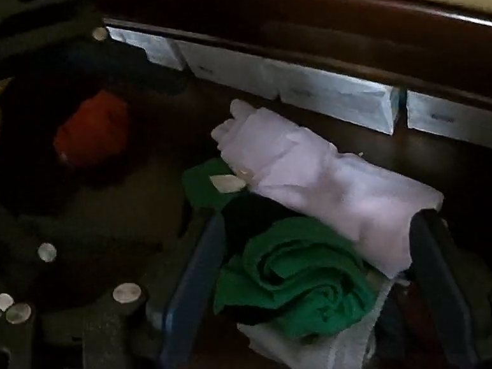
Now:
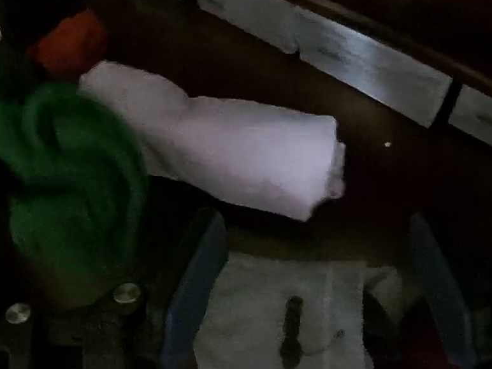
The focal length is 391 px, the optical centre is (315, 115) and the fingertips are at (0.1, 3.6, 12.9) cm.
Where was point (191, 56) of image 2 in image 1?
[203, 114]
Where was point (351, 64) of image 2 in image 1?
[320, 96]
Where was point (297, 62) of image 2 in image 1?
[280, 104]
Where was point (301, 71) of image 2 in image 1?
[285, 110]
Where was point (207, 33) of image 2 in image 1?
[208, 94]
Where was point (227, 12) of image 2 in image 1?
[217, 75]
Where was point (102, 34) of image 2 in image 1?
[123, 107]
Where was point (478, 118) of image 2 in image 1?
[432, 117]
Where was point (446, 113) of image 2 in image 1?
[403, 119]
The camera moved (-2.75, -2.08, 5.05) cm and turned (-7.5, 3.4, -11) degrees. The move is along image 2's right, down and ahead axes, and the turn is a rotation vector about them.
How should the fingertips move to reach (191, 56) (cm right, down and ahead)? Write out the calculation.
Match in image 1: (203, 114)
Lens distortion: too large to triangulate
Depth by eye ≈ 24.7 cm
Right of the camera ≈ -8.2 cm
Down from the camera ≈ -3.9 cm
Offset = (right, down, depth) − fingertips = (-8.2, -3.9, 24.7) − (0.1, 3.6, 12.9) = (-8.3, -7.5, 11.8) cm
Between the fingers? no
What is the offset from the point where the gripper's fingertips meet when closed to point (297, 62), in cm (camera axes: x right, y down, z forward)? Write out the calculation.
Match in image 1: (280, 104)
Lens distortion: small
Without the rotation = (280, 104) rotated by (7.5, -3.4, 11) degrees = (264, 43)
Disparity in x = 264 − 297 = -33 px
Pixels from centre = 264 − 315 = -51 px
Depth = (focal length × move right − pixels from centre × move ahead) / disparity = (391 × (-2.75) − (-51) × 5.05) / (-33) = (-1075.25 − (-257.55)) / (-33) = -817.7 / (-33) = 24.8 cm
Right of the camera = (x − centre x) × depth / focal length = (297 − 315) × 24.8 / 391 = -1.1 cm
Down from the camera = (y − centre y) × depth / focal length = (62 − 115) × 24.8 / 391 = -3.4 cm
Offset = (right, down, depth) − fingertips = (-1.1, -3.4, 24.8) − (0.1, 3.6, 12.9) = (-1.2, -7.0, 11.9) cm
Between the fingers? no
